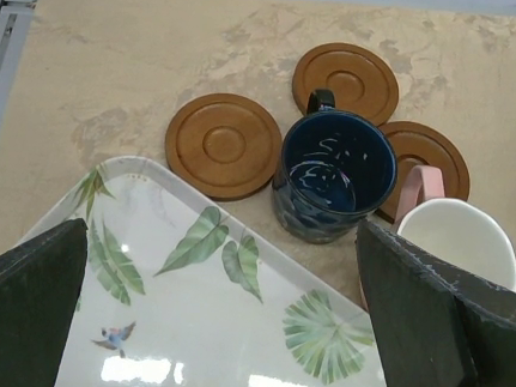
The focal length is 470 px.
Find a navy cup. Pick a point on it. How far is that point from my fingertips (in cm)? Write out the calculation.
Where the fingertips would meet: at (219, 231), depth ≈ 14.8 cm
Navy cup: at (338, 167), depth ≈ 40.9 cm
Forward = object depth − fingertip depth = 40.9 − 14.8 = 26.1 cm
Right of the fingertips ≈ 8.9 cm
Down from the fingertips ≈ -1.3 cm
Straight-line distance = √(forward² + right² + down²) = √(26.1² + 8.9² + (-1.3)²) = 27.6 cm
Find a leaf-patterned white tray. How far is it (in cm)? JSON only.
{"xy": [202, 330], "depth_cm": 36.3}
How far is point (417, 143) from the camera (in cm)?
45.3
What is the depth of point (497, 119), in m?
0.49
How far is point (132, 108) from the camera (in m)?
0.46
